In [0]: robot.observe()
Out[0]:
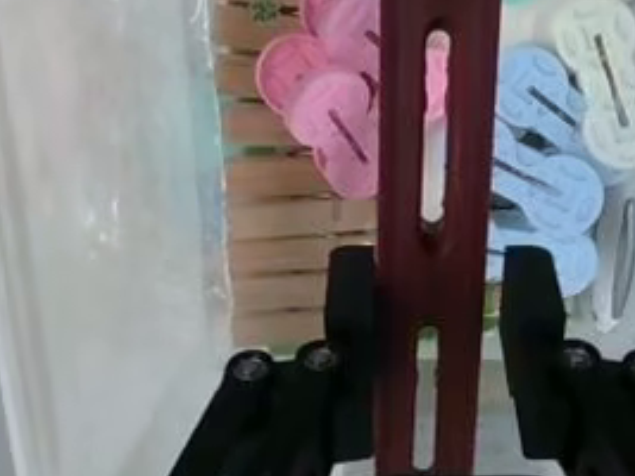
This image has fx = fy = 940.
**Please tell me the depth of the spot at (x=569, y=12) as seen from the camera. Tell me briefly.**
Roughly 283 mm from the viewpoint.

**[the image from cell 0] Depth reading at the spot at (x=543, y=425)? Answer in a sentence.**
That's 152 mm.

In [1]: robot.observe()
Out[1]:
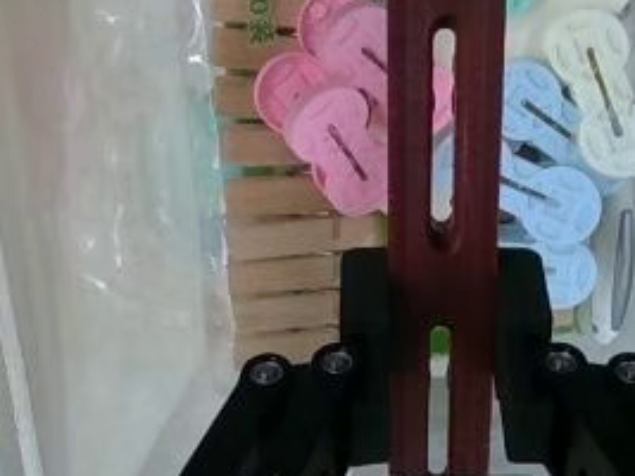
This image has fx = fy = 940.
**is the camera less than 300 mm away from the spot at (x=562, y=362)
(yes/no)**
Yes.

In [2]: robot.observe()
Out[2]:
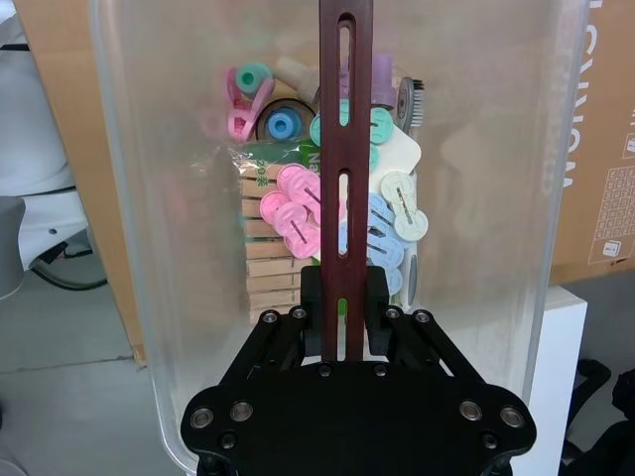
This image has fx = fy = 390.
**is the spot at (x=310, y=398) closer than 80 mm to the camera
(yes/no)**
No.

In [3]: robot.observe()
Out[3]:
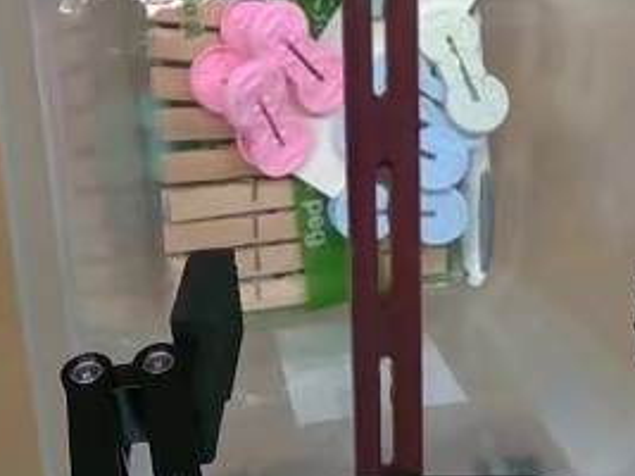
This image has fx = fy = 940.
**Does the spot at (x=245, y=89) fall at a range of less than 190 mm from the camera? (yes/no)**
No.

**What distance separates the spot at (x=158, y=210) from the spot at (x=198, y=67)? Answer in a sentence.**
I'd say 57 mm.

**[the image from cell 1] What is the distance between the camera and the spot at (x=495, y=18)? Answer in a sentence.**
I'd estimate 152 mm.

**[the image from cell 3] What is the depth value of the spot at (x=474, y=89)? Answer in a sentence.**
It's 354 mm away.

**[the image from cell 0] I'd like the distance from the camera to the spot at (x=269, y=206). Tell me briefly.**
312 mm, roughly.

